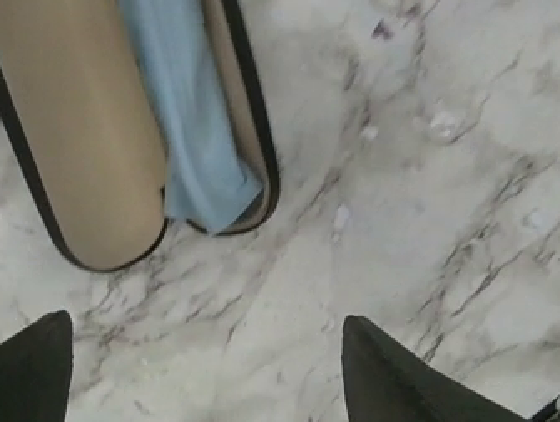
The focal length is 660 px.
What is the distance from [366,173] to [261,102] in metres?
0.078

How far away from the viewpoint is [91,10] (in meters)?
0.285

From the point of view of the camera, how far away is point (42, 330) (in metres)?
0.127

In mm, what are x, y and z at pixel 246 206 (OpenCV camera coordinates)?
(-14, -2, 272)

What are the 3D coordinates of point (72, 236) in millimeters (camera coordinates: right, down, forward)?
(-83, 10, 256)

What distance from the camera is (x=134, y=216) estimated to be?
287mm

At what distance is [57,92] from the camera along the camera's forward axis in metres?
0.273

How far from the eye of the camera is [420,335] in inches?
13.22

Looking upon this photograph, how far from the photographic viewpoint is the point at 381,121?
31.5 centimetres

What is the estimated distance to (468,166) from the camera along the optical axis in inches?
12.80

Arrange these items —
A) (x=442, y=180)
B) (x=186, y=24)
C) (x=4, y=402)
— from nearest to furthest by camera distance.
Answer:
(x=4, y=402) < (x=186, y=24) < (x=442, y=180)

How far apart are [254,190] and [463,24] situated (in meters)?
0.130

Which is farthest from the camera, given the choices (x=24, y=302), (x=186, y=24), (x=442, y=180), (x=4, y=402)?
(x=442, y=180)

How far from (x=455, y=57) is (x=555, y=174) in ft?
0.257

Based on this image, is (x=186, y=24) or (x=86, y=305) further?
(x=86, y=305)

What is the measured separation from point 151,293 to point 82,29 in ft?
0.407

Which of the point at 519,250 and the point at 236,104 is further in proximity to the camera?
the point at 519,250

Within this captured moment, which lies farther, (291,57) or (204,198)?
(291,57)

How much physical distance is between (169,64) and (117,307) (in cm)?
12.1

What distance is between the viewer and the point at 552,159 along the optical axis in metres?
0.331

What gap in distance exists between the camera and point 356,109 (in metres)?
0.312

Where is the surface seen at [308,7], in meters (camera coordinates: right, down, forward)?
(0.012, -0.091, 0.301)

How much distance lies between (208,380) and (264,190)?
0.113 m
